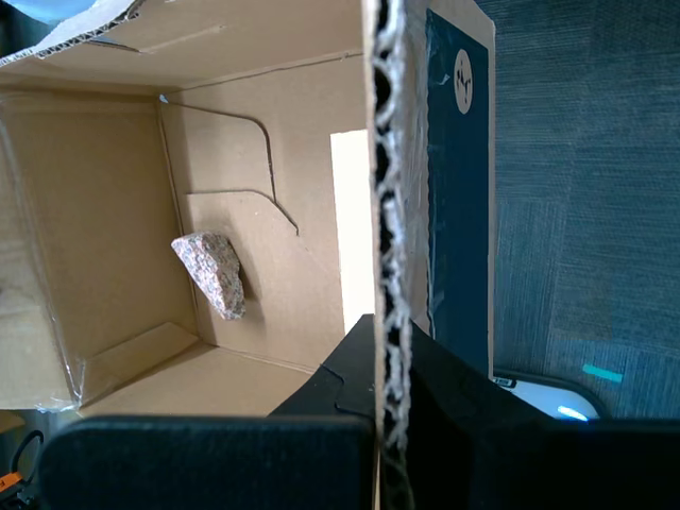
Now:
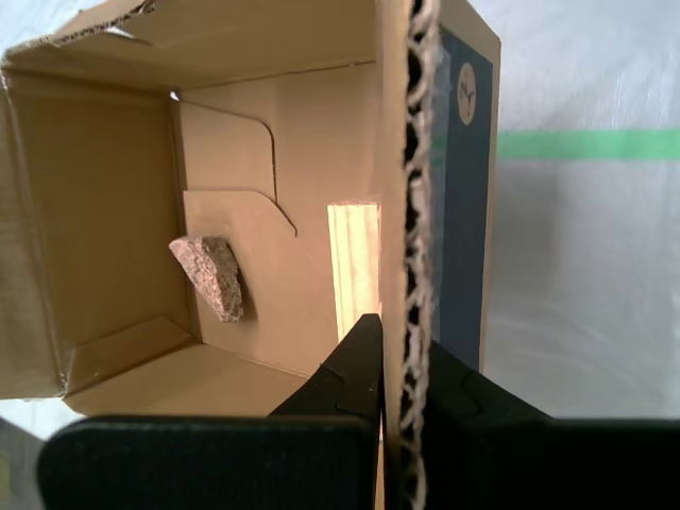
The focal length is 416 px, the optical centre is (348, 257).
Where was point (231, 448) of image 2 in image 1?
on the gripper
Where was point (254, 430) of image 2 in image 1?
on the gripper
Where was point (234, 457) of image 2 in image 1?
on the gripper
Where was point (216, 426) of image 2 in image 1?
on the gripper
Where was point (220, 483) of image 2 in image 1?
on the gripper
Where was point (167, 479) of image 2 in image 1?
on the gripper
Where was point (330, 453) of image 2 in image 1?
on the gripper
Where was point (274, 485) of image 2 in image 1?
on the gripper
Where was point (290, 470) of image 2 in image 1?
on the gripper
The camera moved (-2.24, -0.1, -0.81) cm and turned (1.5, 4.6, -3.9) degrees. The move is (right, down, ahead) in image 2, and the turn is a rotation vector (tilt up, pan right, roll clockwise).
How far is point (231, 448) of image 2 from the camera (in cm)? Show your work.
Same point in image 1: it moves with the camera, so can't triangulate
Depth ≈ 3.5 cm
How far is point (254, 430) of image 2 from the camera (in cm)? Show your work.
Same point in image 1: it moves with the camera, so can't triangulate
Depth ≈ 3.5 cm
